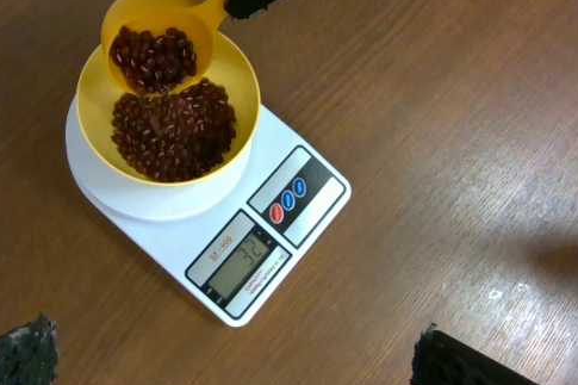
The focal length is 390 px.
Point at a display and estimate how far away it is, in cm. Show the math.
Position in the image: (253, 250)
Endpoints: (217, 291), (260, 240)
Size in pixels = sqrt((260 - 217)^2 + (291 - 240)^2) = 67 px
True size: about 5.2 cm
Distance from the camera = focal length * true size / size in pixels = 390 * 5.2 / 67 = 30.3 cm
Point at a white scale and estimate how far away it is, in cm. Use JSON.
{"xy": [229, 229], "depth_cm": 30.4}
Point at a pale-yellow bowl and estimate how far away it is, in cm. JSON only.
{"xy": [231, 72], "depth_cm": 28.3}
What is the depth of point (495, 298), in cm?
33.1
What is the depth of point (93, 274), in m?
0.311
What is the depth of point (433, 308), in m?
0.325
